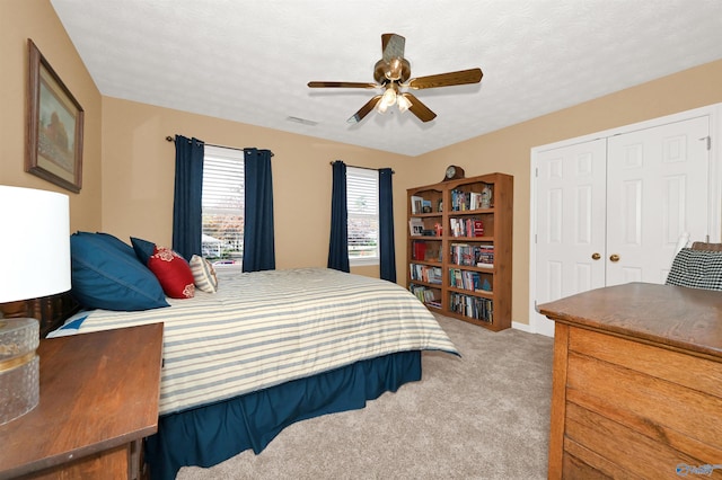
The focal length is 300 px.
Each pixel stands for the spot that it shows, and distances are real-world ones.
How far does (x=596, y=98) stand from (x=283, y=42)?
9.77 ft

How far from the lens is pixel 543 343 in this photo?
3.17 meters

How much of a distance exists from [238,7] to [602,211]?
3520mm

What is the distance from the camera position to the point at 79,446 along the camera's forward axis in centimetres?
56

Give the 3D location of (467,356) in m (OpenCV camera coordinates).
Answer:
(0.99, 1.08, 2.80)

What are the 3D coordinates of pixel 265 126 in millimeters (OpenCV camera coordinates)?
(-1190, -1415, 3764)

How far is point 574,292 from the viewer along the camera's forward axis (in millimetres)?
3199

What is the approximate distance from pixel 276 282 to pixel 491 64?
8.06 feet

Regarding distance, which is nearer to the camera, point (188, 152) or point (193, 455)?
point (193, 455)

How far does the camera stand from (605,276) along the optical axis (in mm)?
2977

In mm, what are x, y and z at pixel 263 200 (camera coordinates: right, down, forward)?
(-1182, -485, 3650)

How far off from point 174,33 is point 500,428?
329 cm

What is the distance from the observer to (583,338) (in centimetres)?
108

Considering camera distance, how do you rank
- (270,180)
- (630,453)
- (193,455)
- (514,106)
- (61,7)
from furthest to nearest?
1. (270,180)
2. (514,106)
3. (61,7)
4. (193,455)
5. (630,453)

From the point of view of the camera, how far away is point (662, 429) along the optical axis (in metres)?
0.90

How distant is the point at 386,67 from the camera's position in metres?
1.86

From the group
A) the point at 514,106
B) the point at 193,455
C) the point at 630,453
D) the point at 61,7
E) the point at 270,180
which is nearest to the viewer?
the point at 630,453

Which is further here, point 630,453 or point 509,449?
point 509,449

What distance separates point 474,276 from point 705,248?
222cm

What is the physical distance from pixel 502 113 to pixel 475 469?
3269 mm

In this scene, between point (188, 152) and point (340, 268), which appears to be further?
point (340, 268)

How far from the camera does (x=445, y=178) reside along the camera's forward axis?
14.2 feet

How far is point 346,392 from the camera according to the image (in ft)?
6.57
